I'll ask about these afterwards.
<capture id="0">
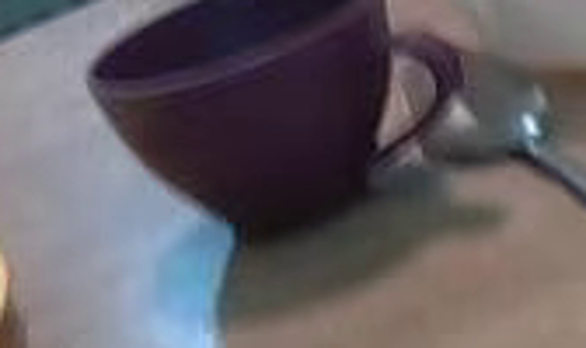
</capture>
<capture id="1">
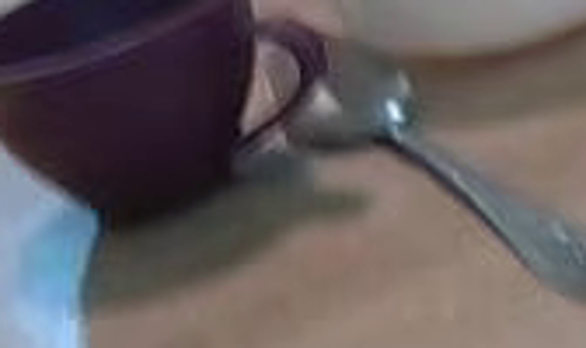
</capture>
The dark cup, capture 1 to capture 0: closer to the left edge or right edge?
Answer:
right edge
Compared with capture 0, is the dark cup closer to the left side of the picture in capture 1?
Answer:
yes
